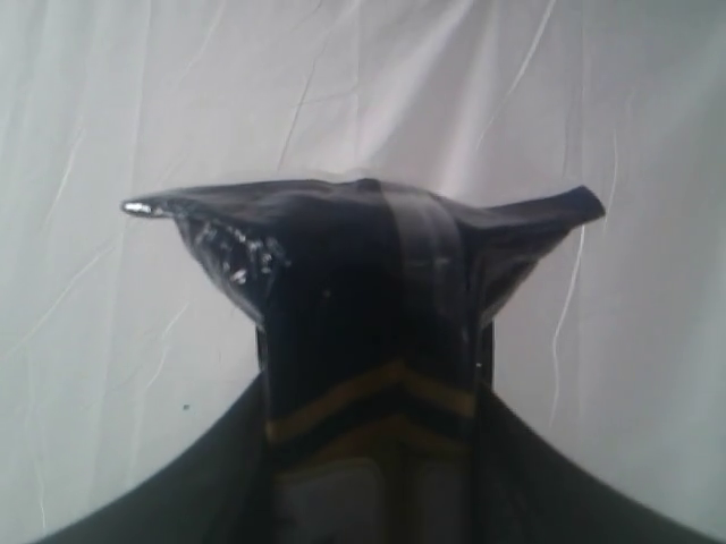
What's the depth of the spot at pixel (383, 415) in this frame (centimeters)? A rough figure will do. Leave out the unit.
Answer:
9
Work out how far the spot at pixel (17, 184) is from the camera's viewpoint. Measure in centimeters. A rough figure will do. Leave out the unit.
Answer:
60
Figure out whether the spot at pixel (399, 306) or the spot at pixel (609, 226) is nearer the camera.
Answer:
spot at pixel (399, 306)
